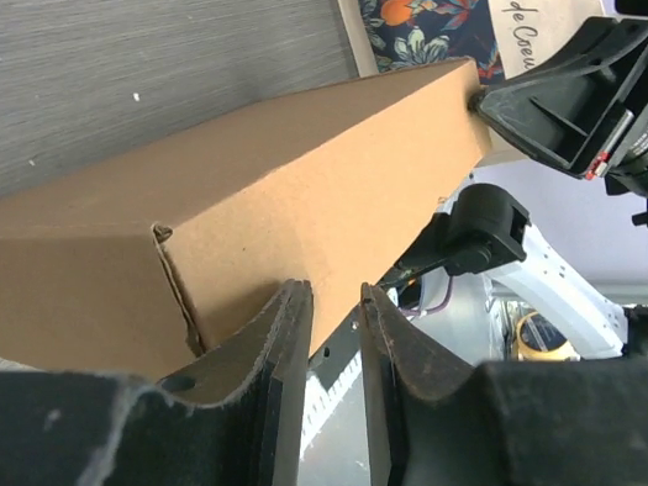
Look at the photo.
**Question:** what depth is the spot at column 254, row 58 at
(in mm) No need to be exact. Number only.
**Answer:** 402

**Question:** what depth is the spot at column 70, row 360 at
(in mm) No need to be exact. Number only.
**Answer:** 177

**Question:** what depth is the spot at column 442, row 154 at
(in mm) No need to be exact. Number only.
**Answer:** 252

**Question:** what depth is the spot at column 5, row 218 at
(in mm) No need to be exact. Number only.
**Answer:** 188

**Question:** what depth is the spot at column 20, row 40 at
(in mm) No need to be exact. Number only.
**Answer:** 258

